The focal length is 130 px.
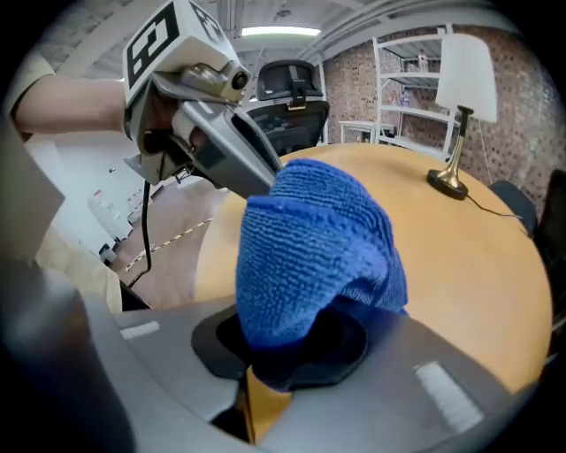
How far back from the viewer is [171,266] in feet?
3.90

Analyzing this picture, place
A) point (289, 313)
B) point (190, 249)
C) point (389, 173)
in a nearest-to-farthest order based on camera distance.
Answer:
point (289, 313) → point (389, 173) → point (190, 249)

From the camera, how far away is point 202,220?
171.7cm

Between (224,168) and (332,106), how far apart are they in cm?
393.3

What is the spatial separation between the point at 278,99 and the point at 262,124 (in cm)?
14.1

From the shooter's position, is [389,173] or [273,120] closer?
[389,173]

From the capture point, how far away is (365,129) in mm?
1647

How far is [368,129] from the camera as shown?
1.60 meters

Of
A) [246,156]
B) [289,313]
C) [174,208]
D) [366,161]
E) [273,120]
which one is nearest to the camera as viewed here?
[289,313]

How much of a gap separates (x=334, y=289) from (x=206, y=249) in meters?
0.21

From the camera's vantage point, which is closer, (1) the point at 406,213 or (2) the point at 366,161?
(1) the point at 406,213

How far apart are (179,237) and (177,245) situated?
0.538ft

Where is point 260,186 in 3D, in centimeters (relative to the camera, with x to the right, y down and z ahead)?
(-1.6, -2.4, 8.7)

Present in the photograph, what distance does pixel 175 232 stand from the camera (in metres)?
1.62

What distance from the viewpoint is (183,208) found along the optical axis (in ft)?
6.94

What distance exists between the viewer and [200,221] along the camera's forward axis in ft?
5.64

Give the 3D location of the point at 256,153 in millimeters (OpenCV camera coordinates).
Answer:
(-20, -50, 89)

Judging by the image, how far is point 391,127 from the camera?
150.7cm

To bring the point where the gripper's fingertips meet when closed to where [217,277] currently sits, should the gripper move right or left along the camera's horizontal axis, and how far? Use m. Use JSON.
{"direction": "left", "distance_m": 0.081}

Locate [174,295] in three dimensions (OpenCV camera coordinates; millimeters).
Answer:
(-1009, 674, 930)

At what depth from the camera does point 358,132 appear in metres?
2.20

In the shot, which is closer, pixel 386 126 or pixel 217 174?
pixel 217 174

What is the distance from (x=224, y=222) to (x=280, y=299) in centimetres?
22.9

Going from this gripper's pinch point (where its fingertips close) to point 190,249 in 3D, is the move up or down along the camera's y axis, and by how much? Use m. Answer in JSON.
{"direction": "down", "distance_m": 0.254}

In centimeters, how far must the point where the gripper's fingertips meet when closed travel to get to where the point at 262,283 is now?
5.2

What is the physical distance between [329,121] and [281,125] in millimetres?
3365

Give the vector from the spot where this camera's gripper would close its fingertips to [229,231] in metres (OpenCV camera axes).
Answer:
(-0.091, -0.038, 0.120)
